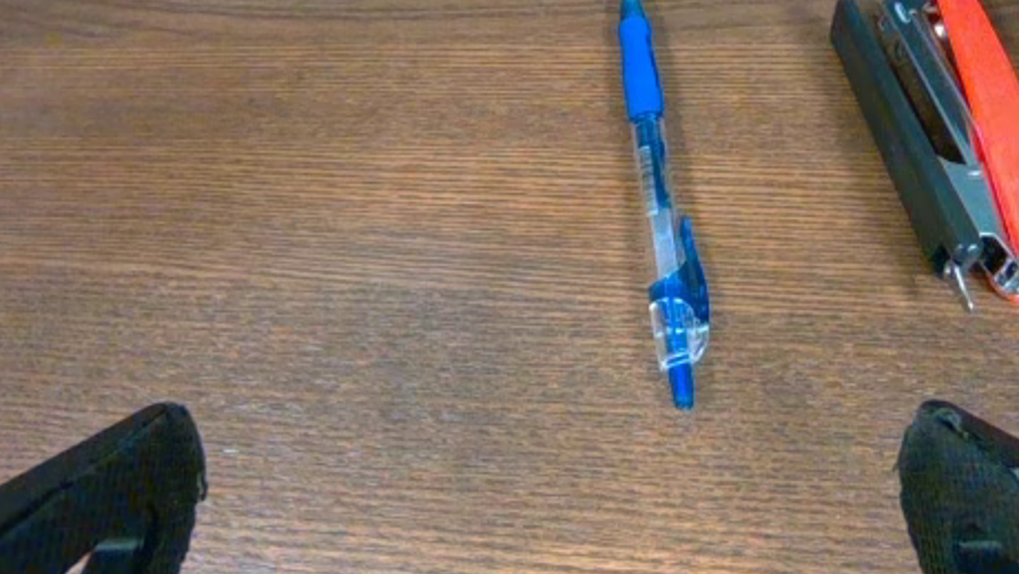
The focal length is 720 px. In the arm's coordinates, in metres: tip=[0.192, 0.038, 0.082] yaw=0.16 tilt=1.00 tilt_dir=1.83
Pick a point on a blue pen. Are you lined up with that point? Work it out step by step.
Blue pen: at (678, 302)
Where the gripper would land if lowered vertically: (612, 518)
Offset right in the picture ≈ 0.019 m
Offset up in the picture ≈ 0.052 m
Picture right, in the arm's axes = (cos(yaw), sin(yaw)) = (cos(0.16), sin(0.16)) = (0.987, 0.159)
Picture up, in the arm's axes = (-sin(yaw), cos(yaw)) = (-0.159, 0.987)
Move = offset right * picture right + offset up * picture up = 0.019 * (0.987, 0.159) + 0.052 * (-0.159, 0.987) = (0.010, 0.054) m
New position = tip + move = (0.192, 0.038) + (0.010, 0.054) = (0.202, 0.092) m
Length of the move = sqrt(0.010^2 + 0.054^2) = 0.055 m
Lined up (within 0.02 m)? 0.055 >= 0.02, so no
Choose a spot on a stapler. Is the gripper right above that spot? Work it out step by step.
Stapler: at (929, 69)
Where the gripper would land if lowered vertically: (612, 518)
Offset right in the picture ≈ 0.097 m
Offset up in the picture ≈ 0.116 m
Picture right, in the arm's axes = (cos(yaw), sin(yaw)) = (cos(0.16), sin(0.16)) = (0.987, 0.159)
Picture up, in the arm's axes = (-sin(yaw), cos(yaw)) = (-0.159, 0.987)
Move = offset right * picture right + offset up * picture up = 0.097 * (0.987, 0.159) + 0.116 * (-0.159, 0.987) = (0.077, 0.130) m
New position = tip + move = (0.192, 0.038) + (0.077, 0.130) = (0.269, 0.168) m
Length of the move = sqrt(0.077^2 + 0.130^2) = 0.151 m
Lined up (within 0.02 m)? 0.151 >= 0.02, so no
